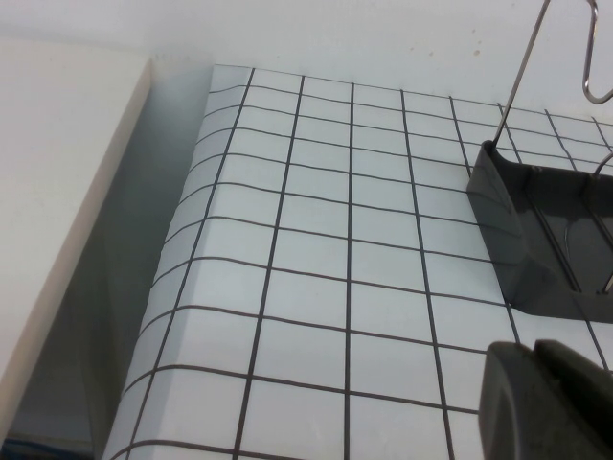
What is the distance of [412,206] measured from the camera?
41.5 centimetres

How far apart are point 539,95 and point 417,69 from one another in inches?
4.86

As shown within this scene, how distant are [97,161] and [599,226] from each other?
0.367 m

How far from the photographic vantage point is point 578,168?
1.609 feet

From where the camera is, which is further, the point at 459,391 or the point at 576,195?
the point at 576,195

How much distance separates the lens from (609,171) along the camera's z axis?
1.633 ft

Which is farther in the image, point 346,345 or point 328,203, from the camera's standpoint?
point 328,203

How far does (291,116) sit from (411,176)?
11.8 cm

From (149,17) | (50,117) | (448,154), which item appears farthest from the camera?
(149,17)

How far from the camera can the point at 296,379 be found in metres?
0.288

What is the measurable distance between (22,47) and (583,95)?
52.5cm

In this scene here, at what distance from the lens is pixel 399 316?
1.082 ft

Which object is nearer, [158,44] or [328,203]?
[328,203]

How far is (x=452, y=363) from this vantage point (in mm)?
309

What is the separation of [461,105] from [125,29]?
0.321 m

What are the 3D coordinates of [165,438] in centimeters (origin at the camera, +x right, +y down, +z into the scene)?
(-6.0, 8.8, 25.5)

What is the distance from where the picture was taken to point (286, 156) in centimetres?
44.3

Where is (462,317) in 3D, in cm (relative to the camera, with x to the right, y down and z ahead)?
(9.3, 4.6, 33.6)

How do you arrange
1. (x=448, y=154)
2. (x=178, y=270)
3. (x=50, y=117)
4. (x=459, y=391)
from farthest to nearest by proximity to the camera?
(x=448, y=154) > (x=50, y=117) > (x=178, y=270) > (x=459, y=391)

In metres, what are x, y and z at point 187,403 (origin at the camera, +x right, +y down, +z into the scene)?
(-0.053, 0.077, 0.269)

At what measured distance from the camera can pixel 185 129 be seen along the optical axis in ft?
1.959

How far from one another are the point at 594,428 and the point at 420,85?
1.692ft

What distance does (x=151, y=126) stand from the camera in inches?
23.47
